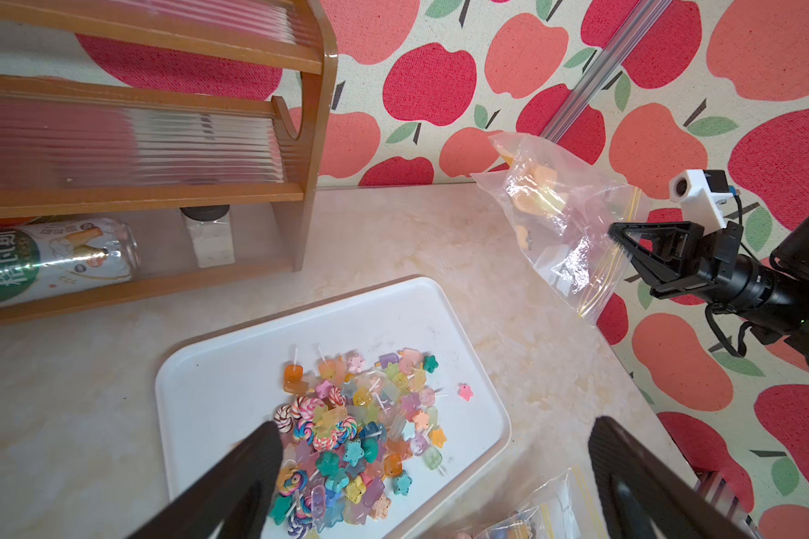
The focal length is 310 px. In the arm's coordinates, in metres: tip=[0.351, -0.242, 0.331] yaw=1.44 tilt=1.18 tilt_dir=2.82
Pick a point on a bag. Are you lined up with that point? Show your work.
Bag: at (544, 205)
Spot straight below the gripper: (311, 493)
Offset right in the image ≈ 0.177 m
Offset up in the image ≈ 0.249 m
Image right, in the arm's axes = (cos(yaw), sin(yaw)) = (cos(1.44), sin(1.44)) = (0.130, 0.991)
Image up, in the arm's axes = (-sin(yaw), cos(yaw)) = (-0.991, 0.130)
Move = offset right × image right + offset up × image up = 0.177 × (0.130, 0.991) + 0.249 × (-0.991, 0.130) = (-0.224, 0.208) m
Goal = tip + move = (0.351, -0.242) + (-0.224, 0.208) = (0.127, -0.034) m
Length of the move = √((-0.224)² + 0.208²) = 0.306 m
Lined up (within 0.02 m)? 0.306 ≥ 0.02, so no
